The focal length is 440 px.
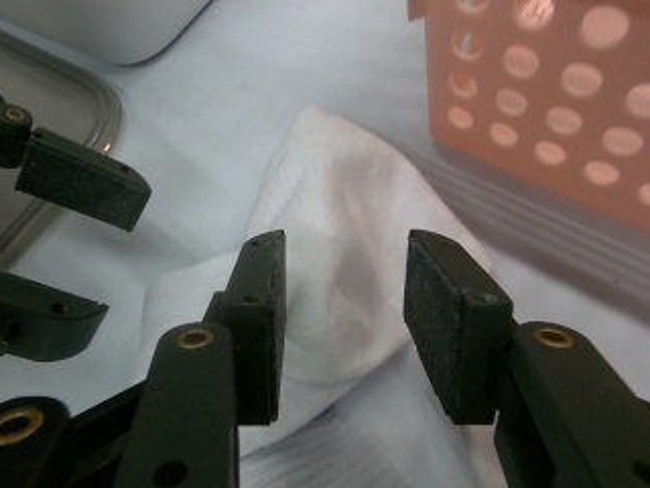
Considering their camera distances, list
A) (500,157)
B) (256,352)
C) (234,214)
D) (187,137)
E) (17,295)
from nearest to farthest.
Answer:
(256,352) → (17,295) → (500,157) → (234,214) → (187,137)

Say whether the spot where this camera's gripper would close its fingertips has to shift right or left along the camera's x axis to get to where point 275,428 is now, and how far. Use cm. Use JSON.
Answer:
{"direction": "left", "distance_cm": 2.1}

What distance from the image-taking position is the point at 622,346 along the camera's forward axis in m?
0.131

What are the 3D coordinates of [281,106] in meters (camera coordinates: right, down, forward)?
(-0.020, -0.061, 0.195)

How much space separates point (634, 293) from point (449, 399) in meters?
0.094

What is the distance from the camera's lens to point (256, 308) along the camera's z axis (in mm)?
71

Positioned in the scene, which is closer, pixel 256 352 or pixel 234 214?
pixel 256 352

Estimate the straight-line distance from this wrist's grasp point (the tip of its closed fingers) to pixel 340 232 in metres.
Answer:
0.035

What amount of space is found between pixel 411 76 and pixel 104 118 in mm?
146

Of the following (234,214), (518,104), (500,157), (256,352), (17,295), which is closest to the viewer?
(256,352)

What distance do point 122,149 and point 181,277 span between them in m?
0.078

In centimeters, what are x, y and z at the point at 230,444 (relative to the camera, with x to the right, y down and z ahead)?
(-1.0, 2.2, 4.8)

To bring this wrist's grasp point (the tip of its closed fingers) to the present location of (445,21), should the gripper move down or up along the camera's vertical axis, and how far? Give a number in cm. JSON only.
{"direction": "up", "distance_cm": 6.5}

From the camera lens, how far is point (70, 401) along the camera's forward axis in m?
0.156

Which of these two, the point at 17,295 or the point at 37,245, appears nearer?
the point at 17,295

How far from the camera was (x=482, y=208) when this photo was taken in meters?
0.157

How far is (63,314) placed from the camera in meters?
0.106

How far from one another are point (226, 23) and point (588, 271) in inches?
7.93

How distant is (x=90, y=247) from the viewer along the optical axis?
0.183m

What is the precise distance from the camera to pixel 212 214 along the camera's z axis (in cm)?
17.8

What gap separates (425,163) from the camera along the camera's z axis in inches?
6.66

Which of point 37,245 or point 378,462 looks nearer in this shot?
point 378,462

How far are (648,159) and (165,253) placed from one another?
6.33 inches

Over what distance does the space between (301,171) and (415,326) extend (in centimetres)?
8.7

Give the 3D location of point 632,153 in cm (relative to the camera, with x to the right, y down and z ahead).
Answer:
(8.0, -2.4, 11.7)

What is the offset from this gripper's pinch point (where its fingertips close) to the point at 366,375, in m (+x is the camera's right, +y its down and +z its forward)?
(0.008, 0.035, 0.028)

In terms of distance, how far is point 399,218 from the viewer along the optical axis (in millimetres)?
157
